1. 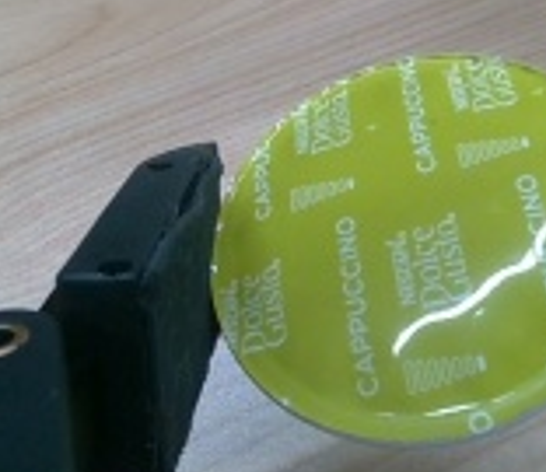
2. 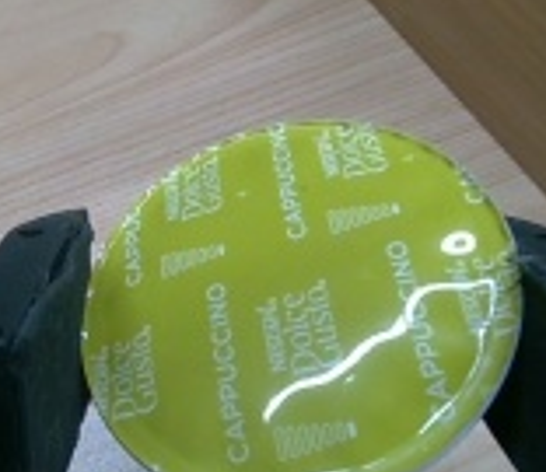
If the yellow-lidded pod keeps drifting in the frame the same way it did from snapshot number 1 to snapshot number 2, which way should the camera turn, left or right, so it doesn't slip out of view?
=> Left
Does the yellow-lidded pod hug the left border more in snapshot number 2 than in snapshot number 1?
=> Yes
